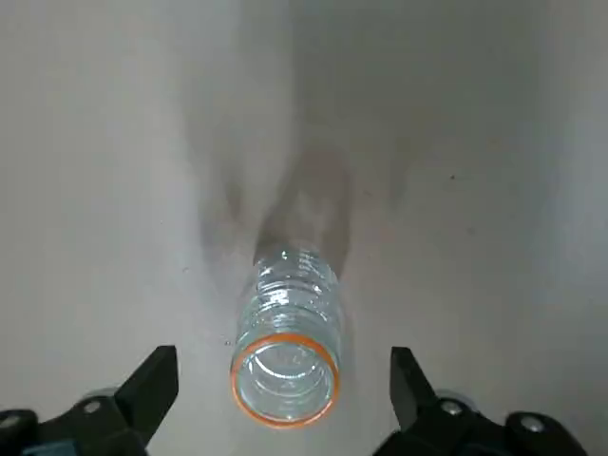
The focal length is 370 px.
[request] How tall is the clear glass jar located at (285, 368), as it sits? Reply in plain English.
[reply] As it sits, the clear glass jar located at (285, 368) is 90 mm tall.
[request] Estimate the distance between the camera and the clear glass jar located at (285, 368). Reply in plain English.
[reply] The z-distance from the camera to the clear glass jar located at (285, 368) is 153 mm.
